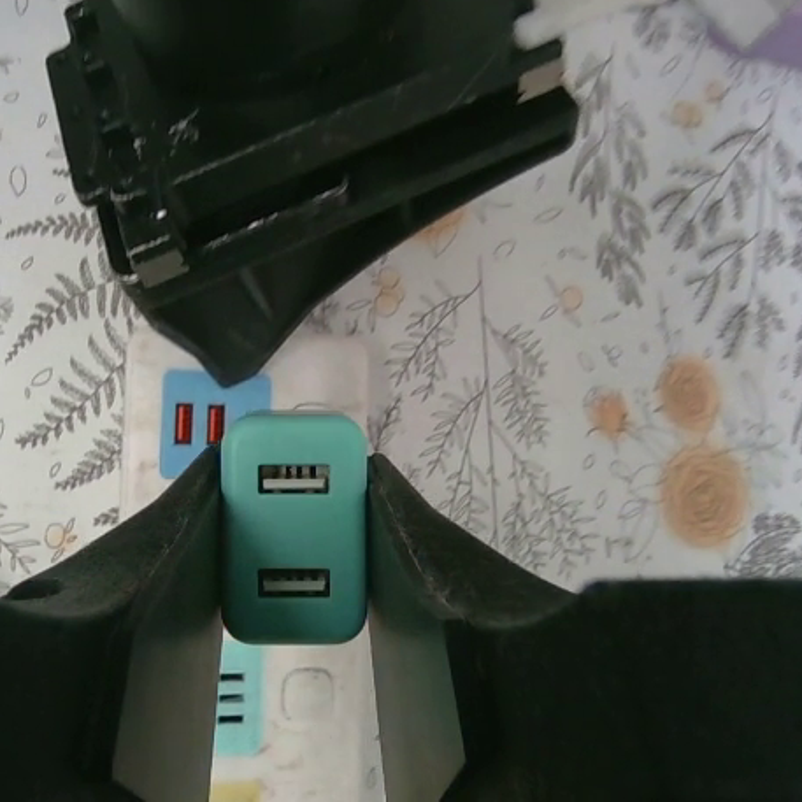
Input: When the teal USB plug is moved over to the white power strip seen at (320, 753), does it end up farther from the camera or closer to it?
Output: farther
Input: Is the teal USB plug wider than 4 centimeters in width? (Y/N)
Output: N.
